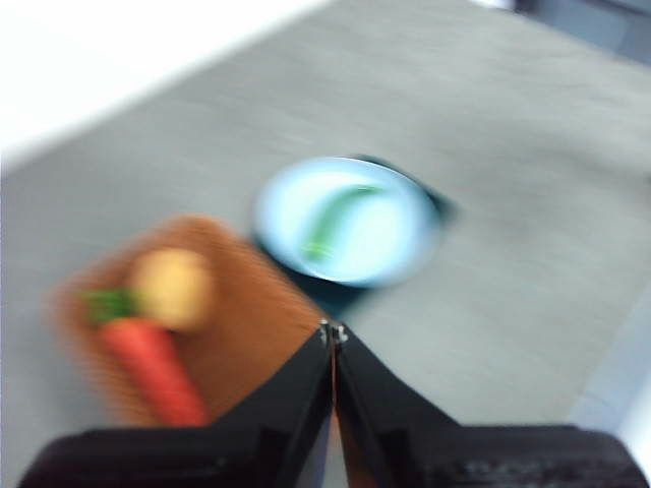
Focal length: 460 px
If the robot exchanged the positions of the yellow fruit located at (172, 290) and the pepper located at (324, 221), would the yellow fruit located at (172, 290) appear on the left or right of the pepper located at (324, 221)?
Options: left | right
right

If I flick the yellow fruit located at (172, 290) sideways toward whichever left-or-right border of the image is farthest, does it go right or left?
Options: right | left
right

